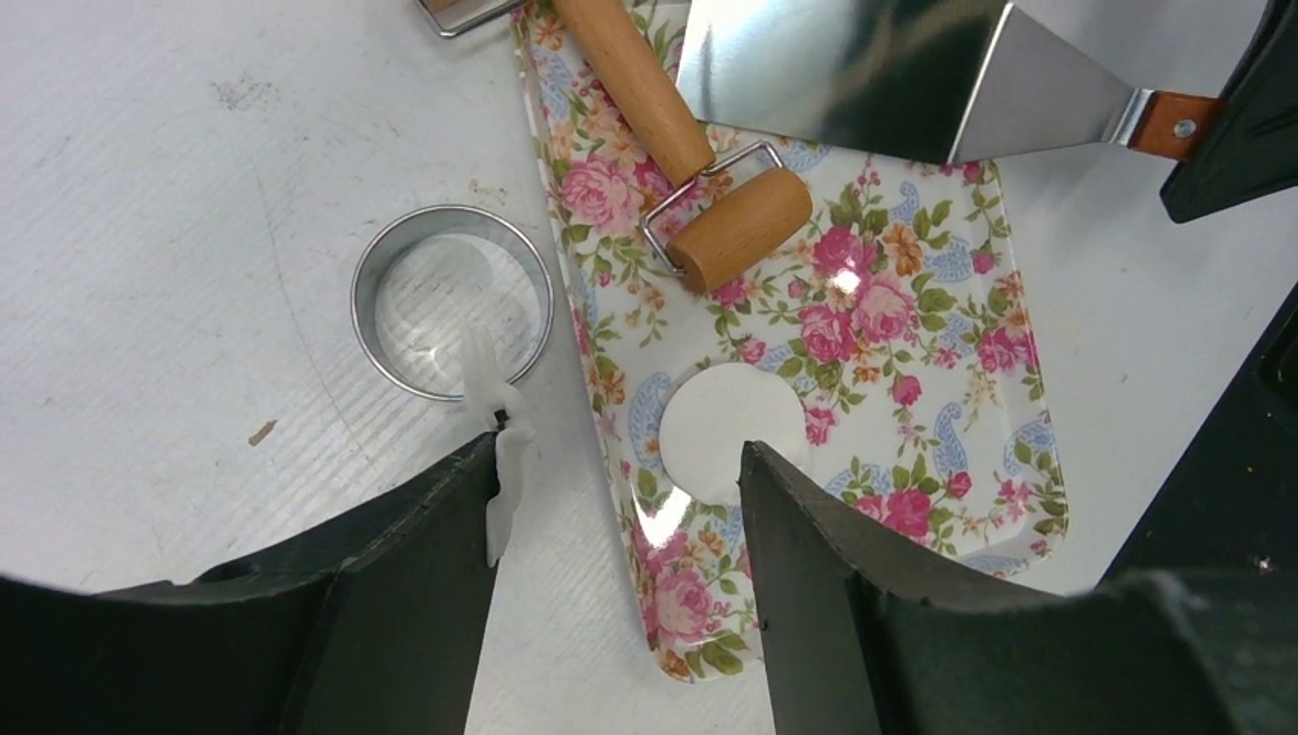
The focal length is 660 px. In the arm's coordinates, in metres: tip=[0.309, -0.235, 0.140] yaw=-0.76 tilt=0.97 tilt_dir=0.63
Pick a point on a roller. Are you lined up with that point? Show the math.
Roller: at (746, 225)
Where the gripper would land if lowered vertically: (557, 433)
Error right in the picture ≈ 0.071 m
Error up in the picture ≈ 0.084 m
Picture right, in the arm's axes = (cos(yaw), sin(yaw)) = (cos(-0.76), sin(-0.76)) = (0.725, -0.689)
Picture up, in the arm's axes = (-sin(yaw), cos(yaw)) = (0.689, 0.725)
Move = error right × picture right + error up × picture up = 0.071 × (0.725, -0.689) + 0.084 × (0.689, 0.725) = (0.109, 0.012) m
Goal = tip + move = (0.309, -0.235) + (0.109, 0.012) = (0.418, -0.223) m
Length of the move = √(0.109² + 0.012²) = 0.110 m
Lined up (within 0.02 m)? 0.110 ≥ 0.02, so no
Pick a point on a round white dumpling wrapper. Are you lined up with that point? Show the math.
Round white dumpling wrapper: at (732, 406)
Where the gripper would land if lowered vertically: (557, 433)
Error right in the picture ≈ 0.073 m
Error up in the picture ≈ 0.012 m
Picture right, in the arm's axes = (cos(yaw), sin(yaw)) = (cos(-0.76), sin(-0.76)) = (0.725, -0.689)
Picture up, in the arm's axes = (-sin(yaw), cos(yaw)) = (0.689, 0.725)
Move = error right × picture right + error up × picture up = 0.073 × (0.725, -0.689) + 0.012 × (0.689, 0.725) = (0.061, -0.042) m
Goal = tip + move = (0.309, -0.235) + (0.061, -0.042) = (0.370, -0.277) m
Length of the move = √(0.061² + (-0.042)²) = 0.074 m
Lined up (within 0.02 m)? 0.074 ≥ 0.02, so no
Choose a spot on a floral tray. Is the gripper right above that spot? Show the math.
Floral tray: at (880, 313)
Where the gripper would land if lowered vertically: (557, 433)
Error right in the picture ≈ 0.150 m
Error up in the picture ≈ 0.056 m
Picture right, in the arm's axes = (cos(yaw), sin(yaw)) = (cos(-0.76), sin(-0.76)) = (0.725, -0.689)
Picture up, in the arm's axes = (-sin(yaw), cos(yaw)) = (0.689, 0.725)
Move = error right × picture right + error up × picture up = 0.150 × (0.725, -0.689) + 0.056 × (0.689, 0.725) = (0.147, -0.063) m
Goal = tip + move = (0.309, -0.235) + (0.147, -0.063) = (0.456, -0.298) m
Length of the move = √(0.147² + (-0.063)²) = 0.160 m
Lined up (within 0.02 m)? 0.160 ≥ 0.02, so no
